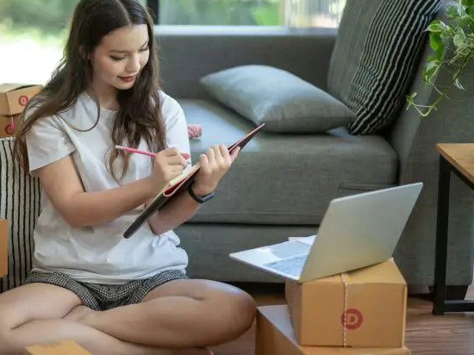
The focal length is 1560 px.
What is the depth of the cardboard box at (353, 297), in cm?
284.2
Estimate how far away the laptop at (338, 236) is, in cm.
283.0
